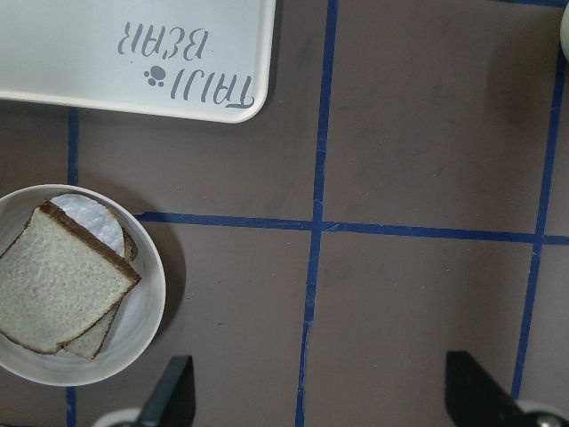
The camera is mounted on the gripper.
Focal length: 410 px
i need the depth for the spot at pixel x=546, y=220
(A) 44cm (B) 156cm (C) 23cm (D) 82cm
(A)

Tell me the distance from the viewpoint to the spot at pixel x=222, y=38.
(A) 40cm (B) 66cm
(A)

How far back from the lens is the spot at pixel x=321, y=76?
(A) 41cm (B) 77cm
(A)

Need depth of the spot at pixel x=301, y=48 from the camera.
(A) 64cm (B) 40cm (C) 25cm
(B)

As seen in the photo, which lies farther from the camera: the spot at pixel x=315, y=253 or the spot at pixel x=452, y=388?
(A) the spot at pixel x=452, y=388 (B) the spot at pixel x=315, y=253
(B)

What distance separates the spot at pixel x=166, y=149 from the camera?
(A) 80cm (B) 41cm
(B)

Distance, the spot at pixel x=546, y=220 to the spot at pixel x=301, y=48?
(A) 20cm (B) 31cm
(B)

